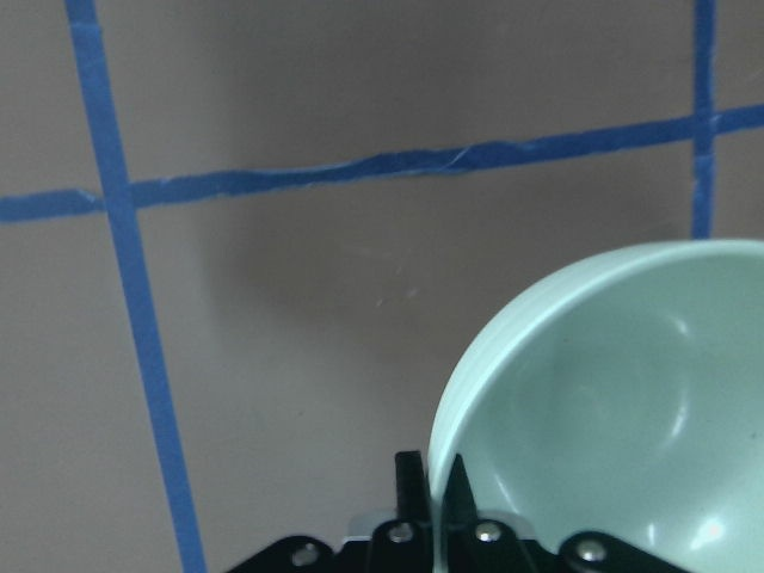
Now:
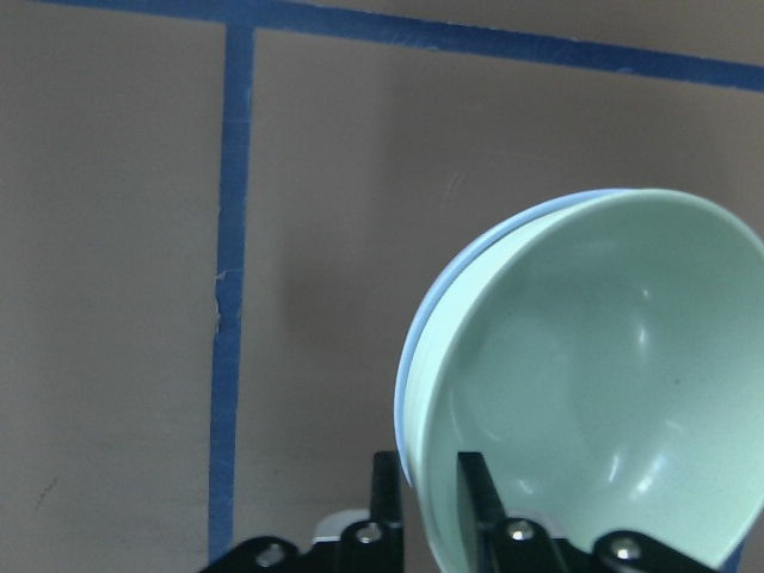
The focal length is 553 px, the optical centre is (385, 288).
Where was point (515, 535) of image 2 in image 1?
on the gripper
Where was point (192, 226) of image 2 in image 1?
out of view
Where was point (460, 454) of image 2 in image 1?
on the gripper
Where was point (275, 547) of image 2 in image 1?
on the gripper
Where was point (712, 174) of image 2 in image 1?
out of view
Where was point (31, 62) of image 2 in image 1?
out of view
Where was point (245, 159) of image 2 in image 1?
out of view
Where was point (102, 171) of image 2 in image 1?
out of view
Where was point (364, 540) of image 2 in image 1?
on the gripper
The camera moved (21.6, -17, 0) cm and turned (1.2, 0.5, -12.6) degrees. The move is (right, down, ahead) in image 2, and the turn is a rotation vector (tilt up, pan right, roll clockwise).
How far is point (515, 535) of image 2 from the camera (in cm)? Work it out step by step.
In image 1: it moves with the camera, so can't triangulate
Depth by eye ≈ 11.1 cm
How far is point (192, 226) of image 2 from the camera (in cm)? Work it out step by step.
In image 1: out of view, so can't triangulate
Depth by eye ≈ 20.5 cm
